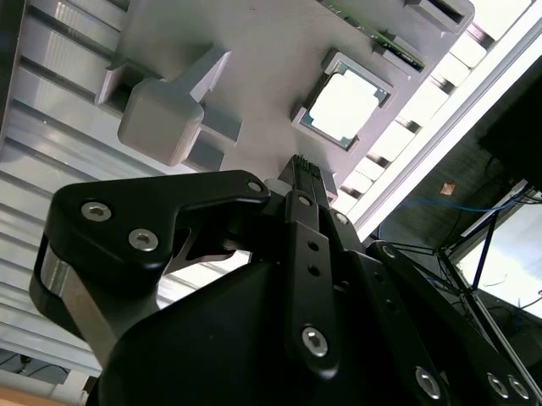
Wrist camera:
which one closer to camera, point 351,172 or the cpu @ 347,105?
A) the cpu @ 347,105
B) point 351,172
A) the cpu @ 347,105
Estimate the distance that separates point 305,271 and the cpu @ 347,105.
A) 20 centimeters
B) 13 centimeters
C) 32 centimeters
A) 20 centimeters
Tell me which of point 42,381 and point 240,15 is more distant from the lens.
A) point 240,15
B) point 42,381
B) point 42,381
camera to point 305,271 distance pls
A) 8 centimeters
B) 5 centimeters
C) 3 centimeters
D) 15 centimeters
A) 8 centimeters
